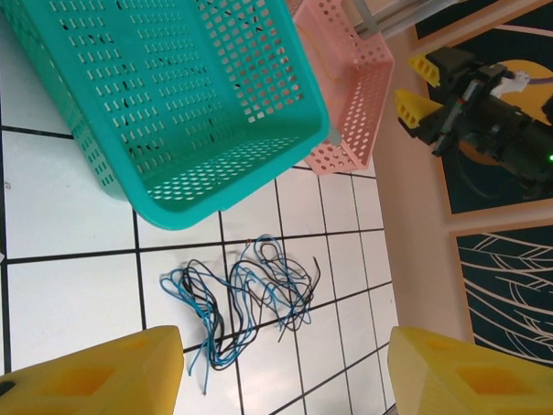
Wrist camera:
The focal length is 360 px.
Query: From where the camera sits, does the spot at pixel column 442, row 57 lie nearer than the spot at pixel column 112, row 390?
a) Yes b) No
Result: b)
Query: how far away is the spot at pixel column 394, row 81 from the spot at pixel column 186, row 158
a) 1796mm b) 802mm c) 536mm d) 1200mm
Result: c)
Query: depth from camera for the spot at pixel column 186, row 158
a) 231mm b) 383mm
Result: b)
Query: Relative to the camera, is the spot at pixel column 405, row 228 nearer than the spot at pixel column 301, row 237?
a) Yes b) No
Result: b)
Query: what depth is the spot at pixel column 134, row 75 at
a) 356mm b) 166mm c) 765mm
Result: a)
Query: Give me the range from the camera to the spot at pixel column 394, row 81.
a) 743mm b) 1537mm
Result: a)
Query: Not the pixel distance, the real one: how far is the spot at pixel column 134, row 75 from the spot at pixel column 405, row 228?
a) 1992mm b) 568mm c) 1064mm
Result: b)
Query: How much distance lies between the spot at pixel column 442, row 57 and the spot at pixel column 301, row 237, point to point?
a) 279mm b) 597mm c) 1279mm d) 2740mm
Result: a)
